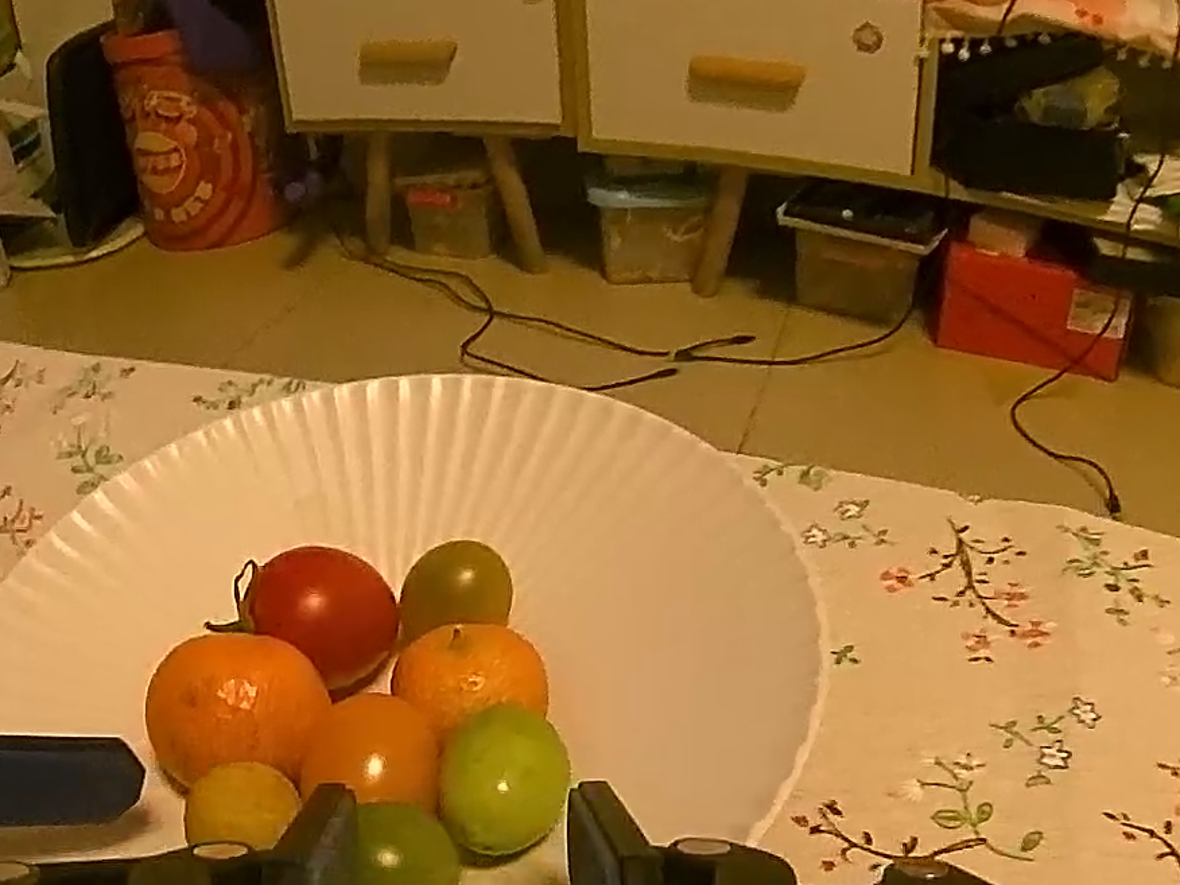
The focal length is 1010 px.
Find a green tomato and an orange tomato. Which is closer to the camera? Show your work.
Green tomato: pixel (457, 585), depth ~ 25.5 cm
Orange tomato: pixel (375, 742), depth ~ 20.8 cm
Comparison: 20.8 < 25.5
Closer to the camera: orange tomato
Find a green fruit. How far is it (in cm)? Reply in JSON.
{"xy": [404, 851], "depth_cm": 17.9}
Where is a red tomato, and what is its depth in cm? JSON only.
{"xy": [315, 597], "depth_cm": 24.9}
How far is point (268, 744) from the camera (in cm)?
21.4
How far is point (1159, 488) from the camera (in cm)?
81.5
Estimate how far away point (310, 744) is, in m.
0.214
